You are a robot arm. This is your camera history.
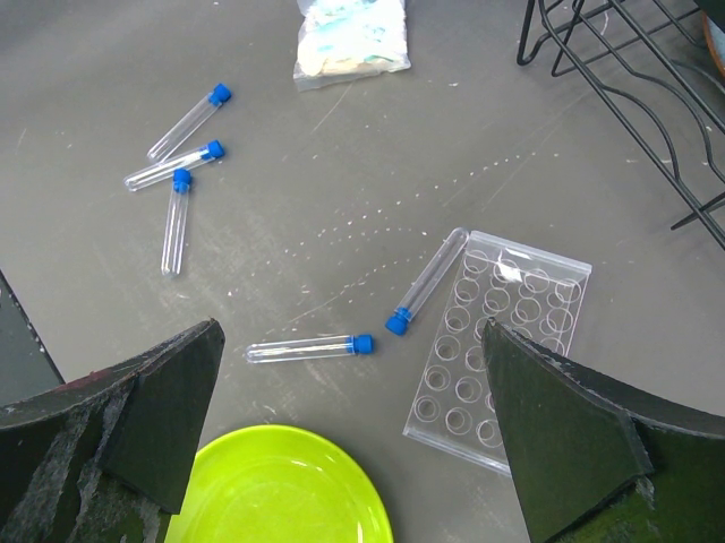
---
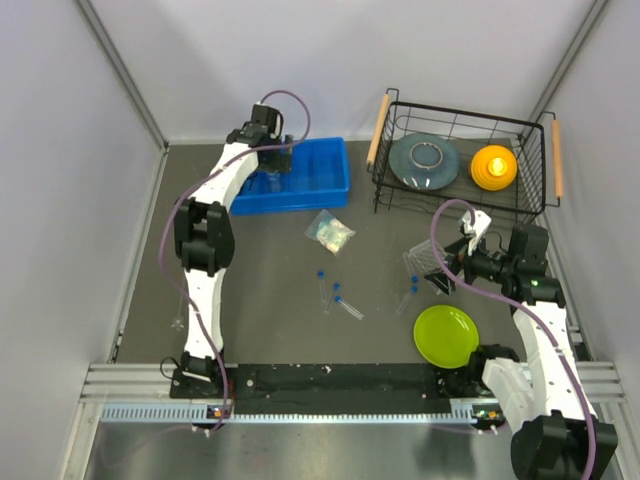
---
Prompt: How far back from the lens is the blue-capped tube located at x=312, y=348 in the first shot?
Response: 30.6 centimetres

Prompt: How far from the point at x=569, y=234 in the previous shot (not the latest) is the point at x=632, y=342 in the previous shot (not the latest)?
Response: 8.1 centimetres

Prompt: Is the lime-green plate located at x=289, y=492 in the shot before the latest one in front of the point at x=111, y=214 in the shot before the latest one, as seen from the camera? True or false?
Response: True

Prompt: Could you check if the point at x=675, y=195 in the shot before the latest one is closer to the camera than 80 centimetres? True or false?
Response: True

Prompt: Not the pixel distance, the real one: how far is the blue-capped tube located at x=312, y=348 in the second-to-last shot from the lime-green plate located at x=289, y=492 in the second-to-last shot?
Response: 9.2 centimetres

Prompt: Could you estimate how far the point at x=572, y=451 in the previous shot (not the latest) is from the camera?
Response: 9.0 centimetres

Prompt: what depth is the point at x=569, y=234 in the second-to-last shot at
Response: 30.8 centimetres

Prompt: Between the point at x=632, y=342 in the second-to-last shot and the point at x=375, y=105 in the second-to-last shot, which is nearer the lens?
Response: The point at x=632, y=342 in the second-to-last shot

